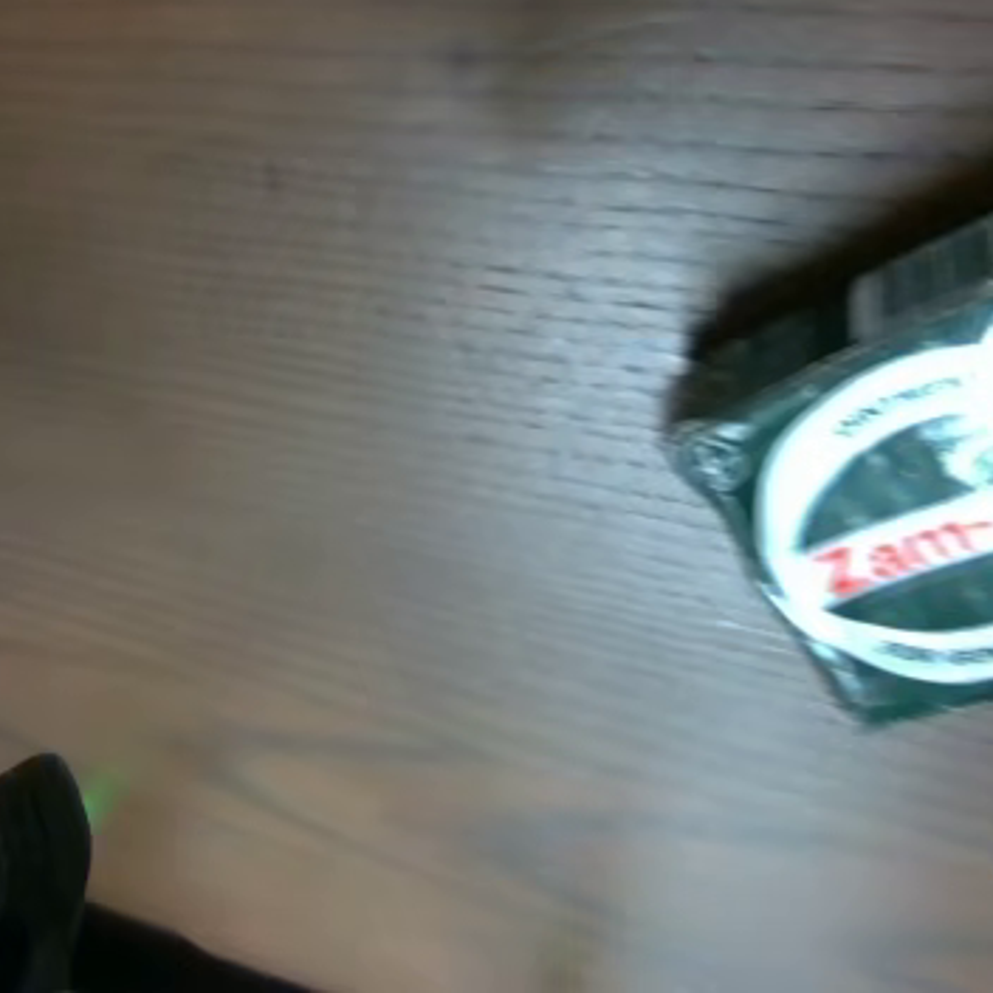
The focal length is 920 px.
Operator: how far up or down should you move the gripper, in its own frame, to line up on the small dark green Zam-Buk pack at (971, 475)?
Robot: Up by 2.6 cm
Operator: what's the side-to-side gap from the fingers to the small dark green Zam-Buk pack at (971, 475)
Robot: Right by 5.4 cm
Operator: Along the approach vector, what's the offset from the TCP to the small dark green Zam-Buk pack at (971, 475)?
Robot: 3.0 cm
